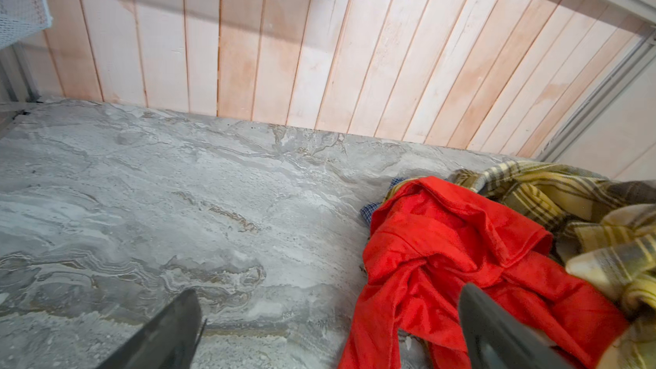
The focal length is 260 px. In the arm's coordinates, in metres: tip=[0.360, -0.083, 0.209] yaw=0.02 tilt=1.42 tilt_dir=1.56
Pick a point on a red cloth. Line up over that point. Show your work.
Red cloth: pixel (449, 239)
Spot straight below the gripper: below the picture
Offset right in the picture ≈ 0.142 m
Offset up in the picture ≈ 0.110 m
Picture right, in the arm's axes = (cos(yaw), sin(yaw)) = (cos(0.02), sin(0.02)) = (1.000, 0.020)
Picture up, in the arm's axes = (-sin(yaw), cos(yaw)) = (-0.020, 1.000)
Move = offset right × picture right + offset up × picture up = 0.142 × (1.000, 0.020) + 0.110 × (-0.020, 1.000) = (0.140, 0.113) m
New position = tip + move = (0.360, -0.083) + (0.140, 0.113) = (0.500, 0.030) m
Length of the move = √(0.140² + 0.113²) = 0.180 m
Lined up to begin with (within 0.02 m)? 0.180 ≥ 0.02, so no
